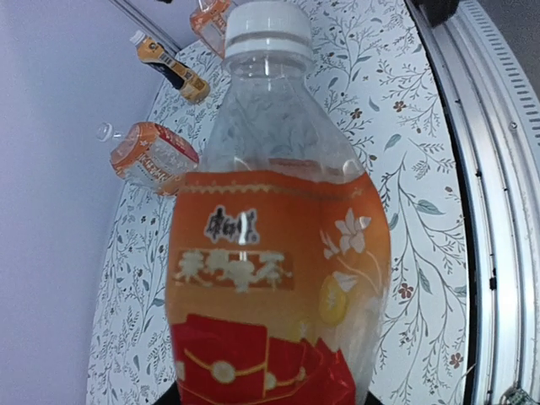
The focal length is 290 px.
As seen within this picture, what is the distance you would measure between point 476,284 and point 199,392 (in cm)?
29.2

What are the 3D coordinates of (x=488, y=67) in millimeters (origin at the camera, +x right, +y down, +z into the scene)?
(304, -181, 285)

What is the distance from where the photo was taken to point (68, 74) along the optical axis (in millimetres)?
572

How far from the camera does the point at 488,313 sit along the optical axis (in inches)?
8.16

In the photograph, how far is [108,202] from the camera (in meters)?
0.659

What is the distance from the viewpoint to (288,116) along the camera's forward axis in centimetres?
7.3

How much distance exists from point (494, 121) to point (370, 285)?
0.339 metres

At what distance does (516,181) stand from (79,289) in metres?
0.817

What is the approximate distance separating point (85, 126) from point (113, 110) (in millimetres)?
103

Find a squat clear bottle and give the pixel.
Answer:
(278,254)

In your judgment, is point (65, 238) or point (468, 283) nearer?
point (468, 283)

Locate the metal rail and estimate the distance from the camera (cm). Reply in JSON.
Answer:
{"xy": [498, 169], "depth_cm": 24.8}

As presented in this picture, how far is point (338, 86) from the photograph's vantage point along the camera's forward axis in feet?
1.367

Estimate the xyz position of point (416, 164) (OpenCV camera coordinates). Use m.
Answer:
(0.176, -0.041, 0.307)

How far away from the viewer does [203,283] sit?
0.049 m

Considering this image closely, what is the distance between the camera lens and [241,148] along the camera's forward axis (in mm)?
65

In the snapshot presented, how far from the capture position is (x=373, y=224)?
6.9 cm

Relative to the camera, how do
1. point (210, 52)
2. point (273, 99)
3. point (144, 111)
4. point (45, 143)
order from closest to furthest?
point (273, 99) < point (45, 143) < point (210, 52) < point (144, 111)

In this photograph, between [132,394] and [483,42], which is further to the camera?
[132,394]
